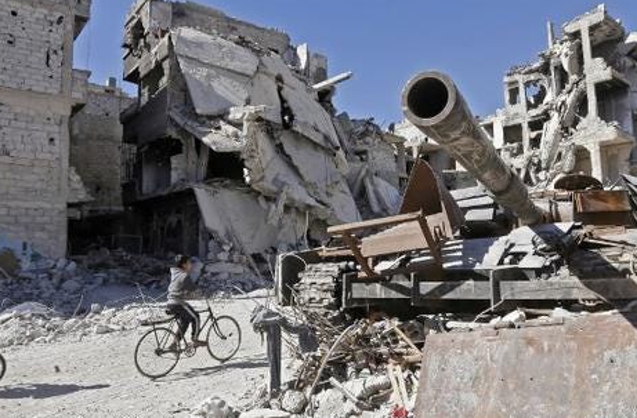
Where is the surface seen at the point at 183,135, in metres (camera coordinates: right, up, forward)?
(-5.46, 2.95, 21.18)

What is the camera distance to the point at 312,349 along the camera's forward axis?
604cm

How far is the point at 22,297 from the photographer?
47.3ft

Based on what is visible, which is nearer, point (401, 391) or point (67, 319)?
point (401, 391)

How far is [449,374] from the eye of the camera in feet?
10.6

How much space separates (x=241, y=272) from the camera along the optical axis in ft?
61.7

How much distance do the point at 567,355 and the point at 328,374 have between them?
3383 mm

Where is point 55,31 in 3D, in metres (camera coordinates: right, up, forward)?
(-9.12, 6.19, 18.40)

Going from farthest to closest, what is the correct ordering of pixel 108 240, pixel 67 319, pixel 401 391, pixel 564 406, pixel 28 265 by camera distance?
1. pixel 108 240
2. pixel 28 265
3. pixel 67 319
4. pixel 401 391
5. pixel 564 406

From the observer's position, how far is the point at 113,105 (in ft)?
98.8

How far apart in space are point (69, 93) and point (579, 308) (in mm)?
18121

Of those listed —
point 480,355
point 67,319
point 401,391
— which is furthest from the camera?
point 67,319

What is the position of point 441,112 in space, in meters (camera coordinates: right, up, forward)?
(0.64, 0.50, 2.71)

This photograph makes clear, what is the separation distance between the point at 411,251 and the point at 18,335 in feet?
29.8

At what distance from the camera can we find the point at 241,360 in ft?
29.5

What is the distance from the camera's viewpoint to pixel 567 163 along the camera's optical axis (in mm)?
31028

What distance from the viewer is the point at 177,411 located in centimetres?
603

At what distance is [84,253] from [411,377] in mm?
22337

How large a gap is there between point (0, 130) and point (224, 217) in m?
7.78

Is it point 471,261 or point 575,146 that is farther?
point 575,146

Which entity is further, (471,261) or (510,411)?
(471,261)

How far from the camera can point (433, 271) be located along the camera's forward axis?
5.57m

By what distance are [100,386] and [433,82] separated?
681 cm
